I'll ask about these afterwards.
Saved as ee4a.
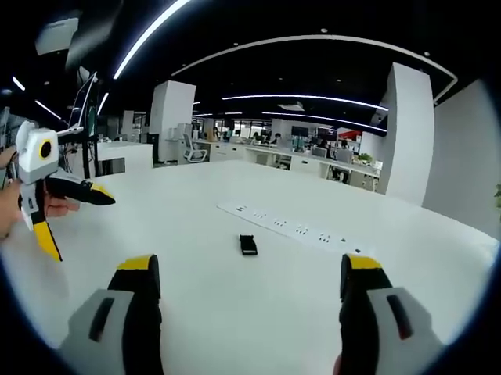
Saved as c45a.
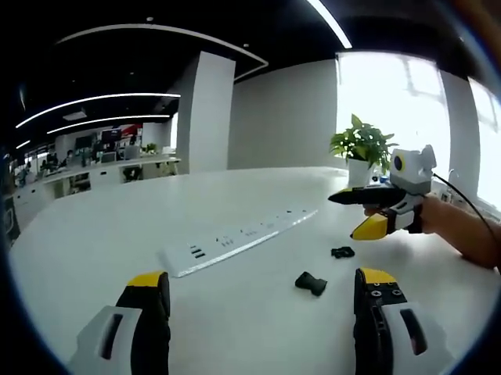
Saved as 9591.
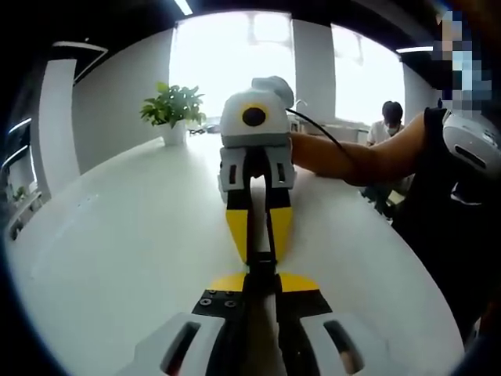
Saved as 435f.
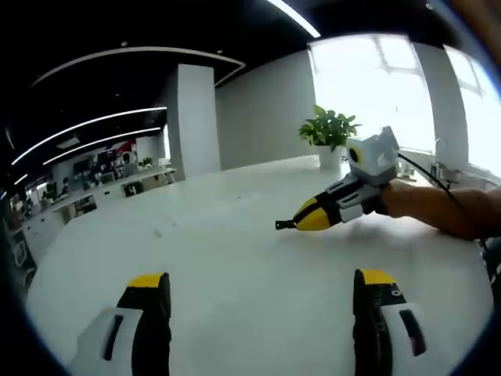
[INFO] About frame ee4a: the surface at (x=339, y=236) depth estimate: 246mm.
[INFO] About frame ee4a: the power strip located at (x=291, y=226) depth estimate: 273mm.
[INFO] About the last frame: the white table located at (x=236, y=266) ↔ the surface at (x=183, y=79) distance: 2861mm.
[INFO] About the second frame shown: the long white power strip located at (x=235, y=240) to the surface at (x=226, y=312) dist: 121mm.
